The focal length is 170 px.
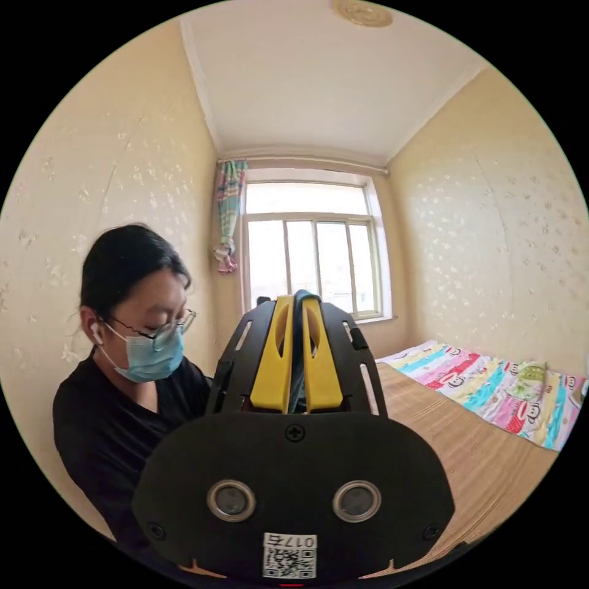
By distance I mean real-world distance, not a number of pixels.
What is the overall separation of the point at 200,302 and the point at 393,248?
7.552ft

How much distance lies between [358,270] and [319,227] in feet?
2.505

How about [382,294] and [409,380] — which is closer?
[409,380]

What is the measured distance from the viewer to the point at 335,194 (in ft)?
6.993

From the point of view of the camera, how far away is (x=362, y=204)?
85.67 inches

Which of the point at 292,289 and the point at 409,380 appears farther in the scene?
the point at 292,289

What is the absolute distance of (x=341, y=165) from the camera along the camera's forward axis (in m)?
1.848

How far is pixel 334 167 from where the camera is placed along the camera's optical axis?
1.842 meters

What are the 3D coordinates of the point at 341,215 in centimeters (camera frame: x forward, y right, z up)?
(211.3, 62.2, 115.6)

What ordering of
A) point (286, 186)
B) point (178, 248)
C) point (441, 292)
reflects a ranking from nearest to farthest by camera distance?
point (178, 248) < point (441, 292) < point (286, 186)

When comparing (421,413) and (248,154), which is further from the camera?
(248,154)

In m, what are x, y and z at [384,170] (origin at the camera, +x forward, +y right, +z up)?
(1.863, 1.283, 1.889)

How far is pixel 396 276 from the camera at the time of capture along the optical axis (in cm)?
200.3

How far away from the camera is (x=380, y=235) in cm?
207.0

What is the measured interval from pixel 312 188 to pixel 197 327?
2.224 meters

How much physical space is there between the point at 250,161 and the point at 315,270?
1672 millimetres

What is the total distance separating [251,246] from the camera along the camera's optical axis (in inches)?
78.58

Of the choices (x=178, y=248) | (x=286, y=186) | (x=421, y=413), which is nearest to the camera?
(x=421, y=413)

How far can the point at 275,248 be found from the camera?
2.037 metres

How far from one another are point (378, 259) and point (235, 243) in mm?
1852

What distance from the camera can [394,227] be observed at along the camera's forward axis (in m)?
1.978

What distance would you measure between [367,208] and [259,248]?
5.398ft

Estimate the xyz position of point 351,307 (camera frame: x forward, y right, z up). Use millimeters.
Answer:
(2166, 725, -69)
